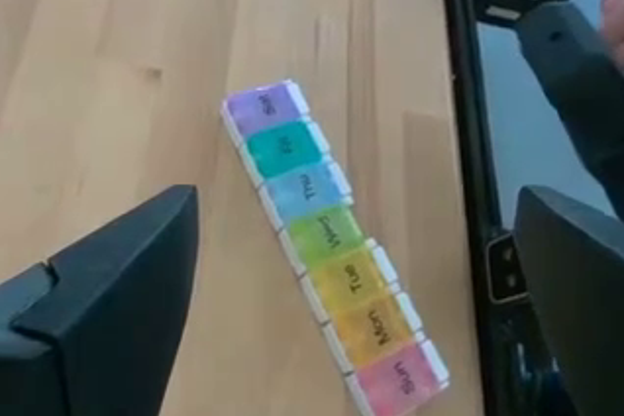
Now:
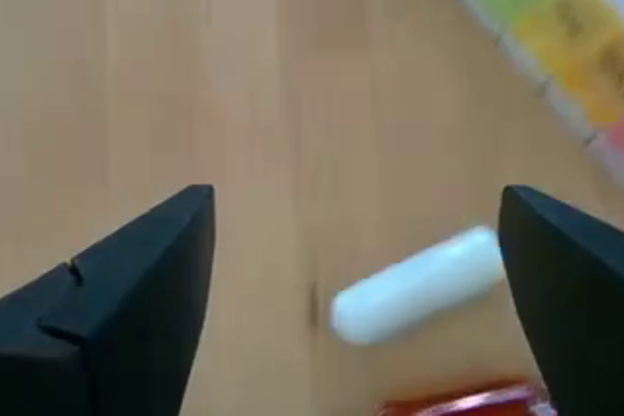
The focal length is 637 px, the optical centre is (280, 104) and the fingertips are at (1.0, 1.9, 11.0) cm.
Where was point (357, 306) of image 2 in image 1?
out of view
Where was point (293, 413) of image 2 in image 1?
out of view
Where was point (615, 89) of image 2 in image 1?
[372, 338]
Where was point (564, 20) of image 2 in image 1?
[348, 277]
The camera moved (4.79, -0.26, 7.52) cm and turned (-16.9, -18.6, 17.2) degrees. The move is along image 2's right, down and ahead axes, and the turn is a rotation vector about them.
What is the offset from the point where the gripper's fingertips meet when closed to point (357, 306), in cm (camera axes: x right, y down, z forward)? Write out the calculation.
Same point in image 1: out of view, so can't triangulate
Depth ≈ 27.6 cm
Right of the camera = (x - centre x) * depth / focal length = (357 - 280) * 27.6 / 637 = 3.3 cm
Down from the camera = (y - centre y) * depth / focal length = (306 - 104) * 27.6 / 637 = 8.8 cm
Offset = (right, down, depth) - fingertips = (3.3, 8.8, 27.6) - (1.0, 1.9, 11.0) = (2.3, 6.9, 16.6) cm
Is that point where the fingertips would close? no
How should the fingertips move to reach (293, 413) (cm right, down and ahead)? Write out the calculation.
Same point in image 1: out of view, so can't triangulate
Depth ≈ 28.1 cm
Right of the camera = (x - centre x) * depth / focal length = (293 - 280) * 28.1 / 637 = 0.6 cm
Down from the camera = (y - centre y) * depth / focal length = (413 - 104) * 28.1 / 637 = 13.6 cm
Offset = (right, down, depth) - fingertips = (0.6, 13.6, 28.1) - (1.0, 1.9, 11.0) = (-0.4, 11.7, 17.1) cm
Is that point where the fingertips would close? no
